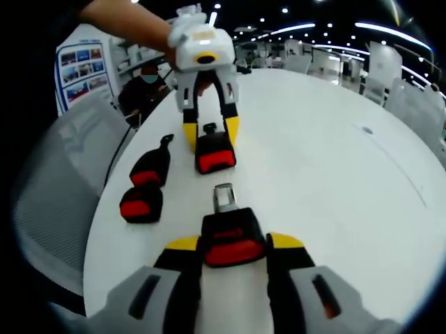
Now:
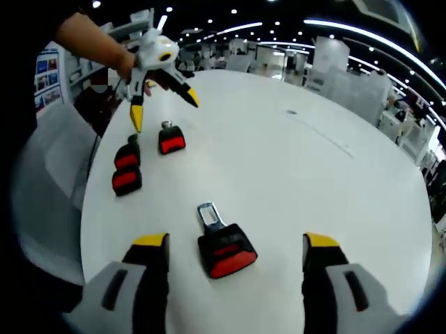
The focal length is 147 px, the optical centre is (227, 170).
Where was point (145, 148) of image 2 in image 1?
[179, 158]
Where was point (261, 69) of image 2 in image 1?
[318, 73]
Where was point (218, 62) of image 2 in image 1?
[274, 62]
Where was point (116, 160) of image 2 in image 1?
[133, 173]
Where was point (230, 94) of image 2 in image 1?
[293, 96]
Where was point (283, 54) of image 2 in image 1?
[339, 59]
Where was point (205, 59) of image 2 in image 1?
[261, 58]
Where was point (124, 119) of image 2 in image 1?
[166, 113]
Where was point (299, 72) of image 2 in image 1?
[355, 79]
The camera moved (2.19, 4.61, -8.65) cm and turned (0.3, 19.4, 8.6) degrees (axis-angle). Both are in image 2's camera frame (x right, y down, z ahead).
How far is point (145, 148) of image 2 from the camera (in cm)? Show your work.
In image 1: (179, 158)
Lens distortion: too large to triangulate
Depth ~ 27.9 cm
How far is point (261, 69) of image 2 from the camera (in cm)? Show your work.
In image 1: (318, 73)
Lens distortion: too large to triangulate
Depth ~ 481.5 cm
